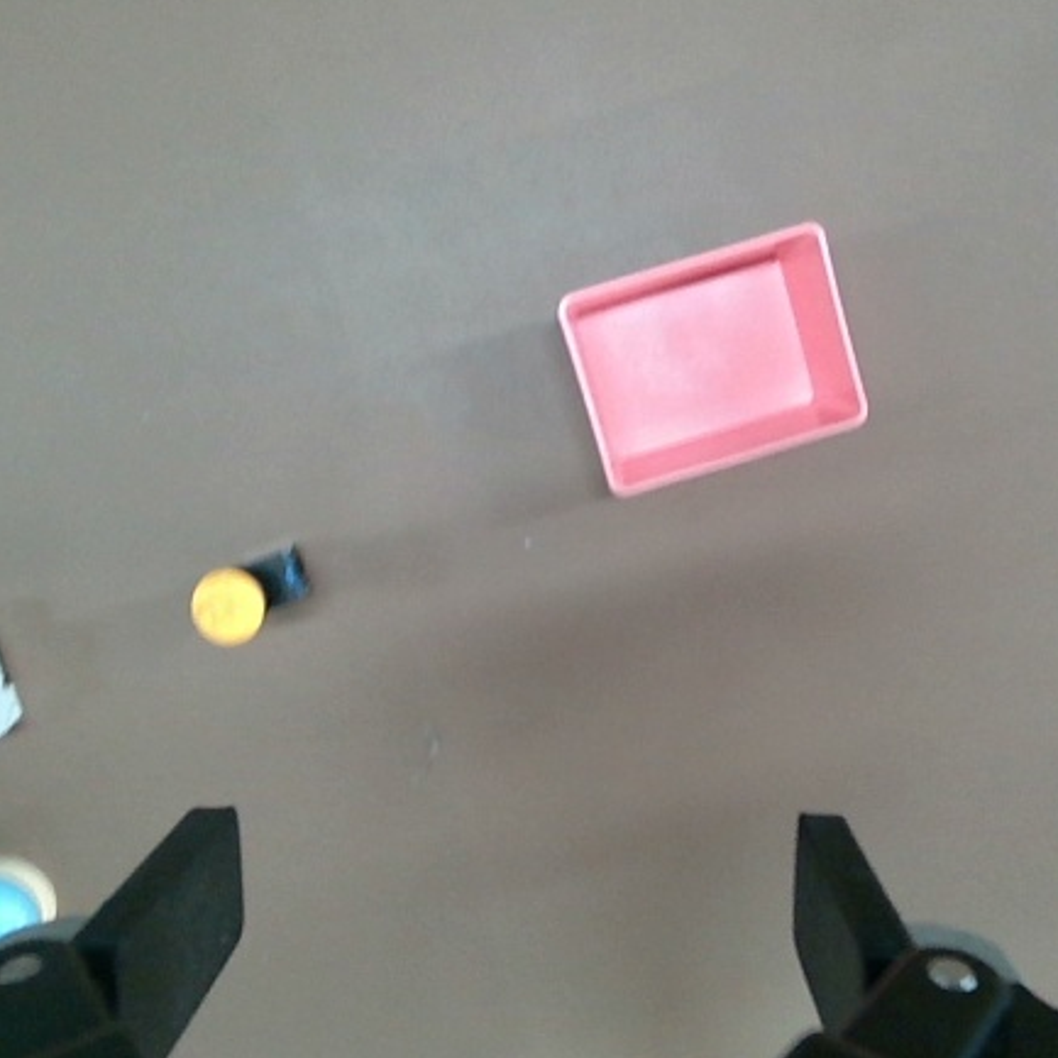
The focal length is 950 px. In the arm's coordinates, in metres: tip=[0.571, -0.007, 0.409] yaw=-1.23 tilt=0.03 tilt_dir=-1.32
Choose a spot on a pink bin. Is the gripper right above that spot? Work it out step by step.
Pink bin: at (712, 357)
Where the gripper would land: (548, 513)
Error right in the image ≈ 0.098 m
Error up in the image ≈ 0.091 m
Image right, in the arm's axes = (cos(yaw), sin(yaw)) = (cos(-1.23), sin(-1.23)) = (0.334, -0.942)
Image up, in the arm's axes = (-sin(yaw), cos(yaw)) = (0.942, 0.334)
Move = error right × image right + error up × image up = 0.098 × (0.334, -0.942) + 0.091 × (0.942, 0.334) = (0.118, -0.062) m
Target = tip + move = (0.571, -0.007) + (0.118, -0.062) = (0.689, -0.069) m
Distance to move = √(0.118² + (-0.062)²) = 0.133 m
Lined up (within 0.02 m)? 0.133 ≥ 0.02, so no
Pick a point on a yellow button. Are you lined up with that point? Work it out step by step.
Yellow button: at (228, 599)
Where the gripper would land: (548, 513)
Error right in the image ≈ -0.167 m
Error up in the image ≈ -0.032 m
Image right, in the arm's axes = (cos(yaw), sin(yaw)) = (cos(-1.23), sin(-1.23)) = (0.334, -0.942)
Image up, in the arm's axes = (-sin(yaw), cos(yaw)) = (0.942, 0.334)
Move = error right × image right + error up × image up = -0.167 × (0.334, -0.942) + (-0.032) × (0.942, 0.334) = (-0.086, 0.147) m
Target = tip + move = (0.571, -0.007) + (-0.086, 0.147) = (0.485, 0.140) m
Distance to move = √((-0.086)² + 0.147²) = 0.170 m
Lined up (within 0.02 m)? 0.170 ≥ 0.02, so no
